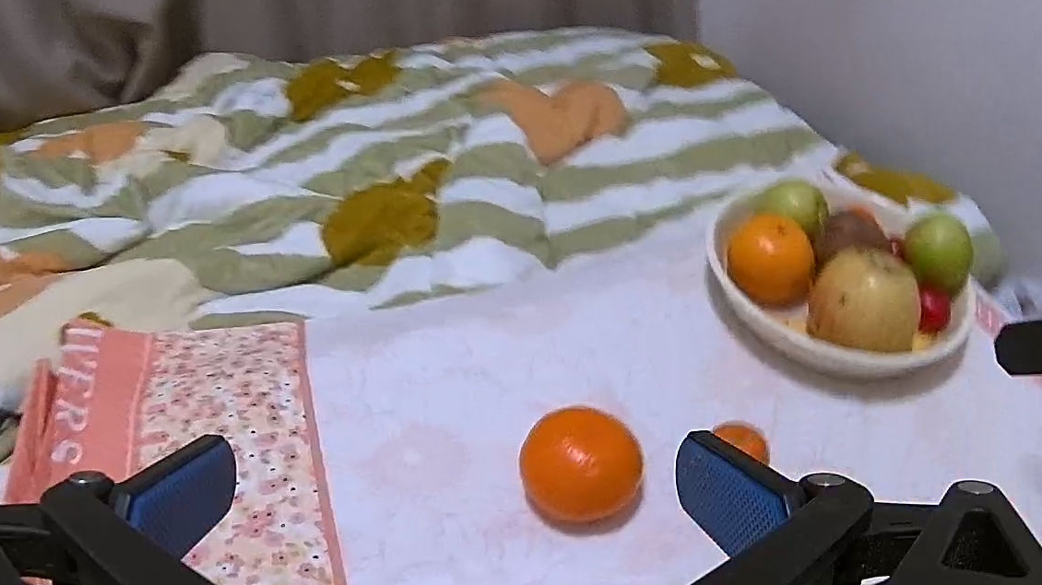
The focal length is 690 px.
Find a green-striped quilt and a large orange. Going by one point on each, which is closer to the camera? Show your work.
Green-striped quilt: pixel (257, 188), depth ~ 90.5 cm
Large orange: pixel (580, 458), depth ~ 30.4 cm
Depths: 30.4 < 90.5
Closer to the camera: large orange
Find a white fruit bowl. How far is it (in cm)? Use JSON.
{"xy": [779, 330], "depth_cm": 36.4}
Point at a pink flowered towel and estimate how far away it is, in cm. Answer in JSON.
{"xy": [124, 400], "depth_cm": 40.6}
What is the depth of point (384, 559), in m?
0.312
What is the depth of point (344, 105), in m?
1.149
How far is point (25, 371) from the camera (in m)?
0.656
